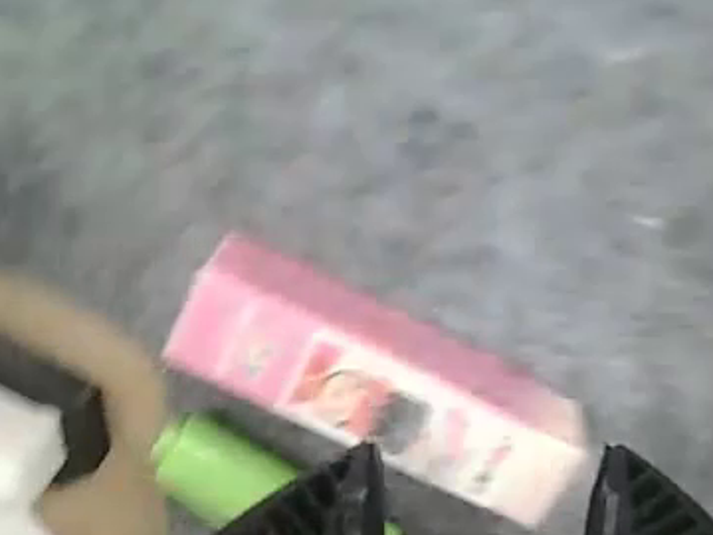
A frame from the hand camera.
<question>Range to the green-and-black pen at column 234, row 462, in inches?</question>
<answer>5.8 inches</answer>
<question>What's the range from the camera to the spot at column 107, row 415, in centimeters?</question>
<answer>15.0 centimeters</answer>
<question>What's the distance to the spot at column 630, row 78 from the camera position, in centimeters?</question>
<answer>11.9 centimeters</answer>
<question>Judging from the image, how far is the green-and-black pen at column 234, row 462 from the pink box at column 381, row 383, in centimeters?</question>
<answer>3.6 centimeters</answer>
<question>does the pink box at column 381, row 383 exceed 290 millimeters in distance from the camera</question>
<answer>No</answer>
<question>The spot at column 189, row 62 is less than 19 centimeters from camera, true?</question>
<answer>Yes</answer>
